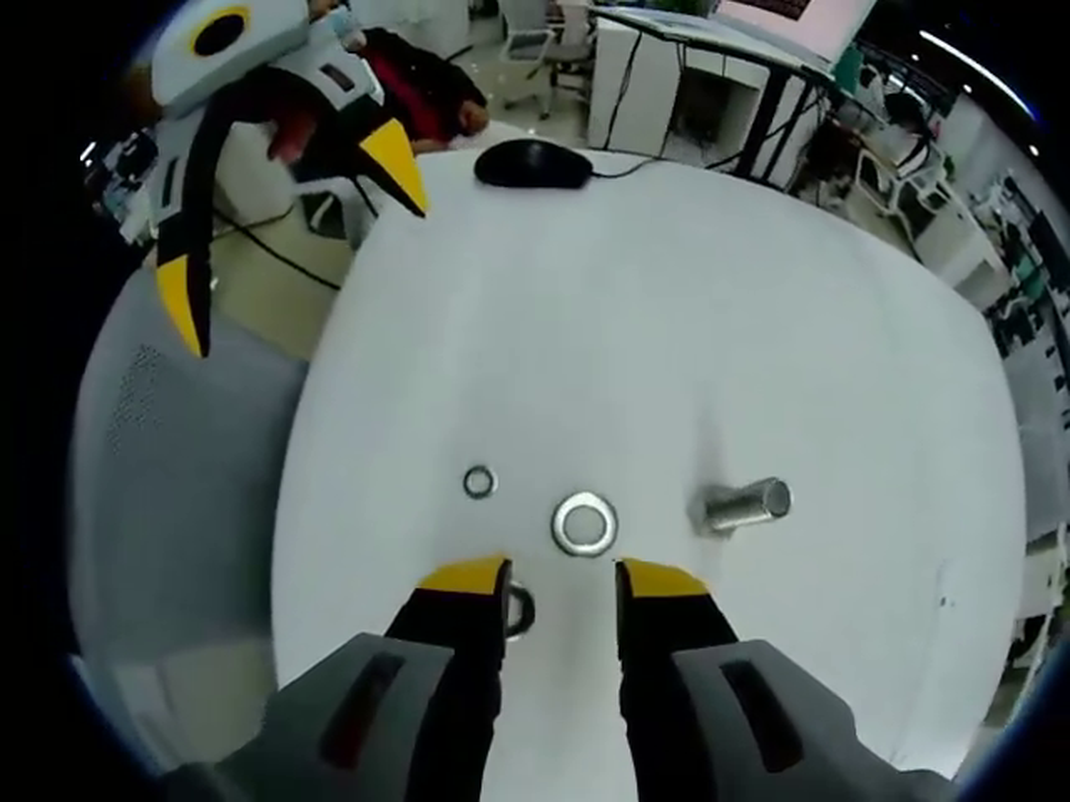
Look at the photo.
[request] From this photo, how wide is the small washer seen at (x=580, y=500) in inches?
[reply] 1.3 in
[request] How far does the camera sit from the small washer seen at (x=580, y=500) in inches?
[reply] 7.1 in
